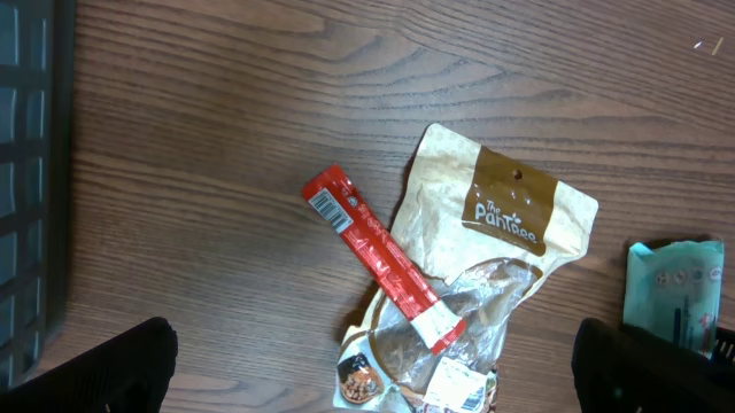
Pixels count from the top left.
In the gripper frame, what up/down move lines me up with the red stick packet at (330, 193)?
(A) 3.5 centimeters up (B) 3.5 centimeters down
(B) 3.5 centimeters down
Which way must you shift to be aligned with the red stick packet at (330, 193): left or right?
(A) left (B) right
(A) left
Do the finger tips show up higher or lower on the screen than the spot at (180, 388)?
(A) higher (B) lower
(A) higher
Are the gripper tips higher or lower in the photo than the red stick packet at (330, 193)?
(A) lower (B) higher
(A) lower
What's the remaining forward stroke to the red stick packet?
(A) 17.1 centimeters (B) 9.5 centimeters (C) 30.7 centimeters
(A) 17.1 centimeters
